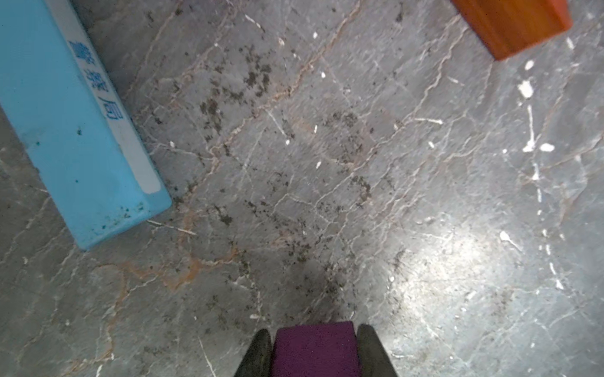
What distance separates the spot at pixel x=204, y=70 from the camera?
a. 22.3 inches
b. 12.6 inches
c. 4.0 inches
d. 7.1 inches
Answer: c. 4.0 inches
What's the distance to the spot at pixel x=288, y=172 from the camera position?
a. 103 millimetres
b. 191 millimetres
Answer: a. 103 millimetres
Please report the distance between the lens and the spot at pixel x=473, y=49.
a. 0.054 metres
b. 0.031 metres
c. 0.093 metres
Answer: c. 0.093 metres
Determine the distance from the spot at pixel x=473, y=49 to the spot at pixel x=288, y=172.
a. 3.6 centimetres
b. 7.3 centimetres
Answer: b. 7.3 centimetres
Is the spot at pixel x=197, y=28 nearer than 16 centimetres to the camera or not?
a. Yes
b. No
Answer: a. Yes
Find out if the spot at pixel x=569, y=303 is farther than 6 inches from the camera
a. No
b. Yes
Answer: a. No
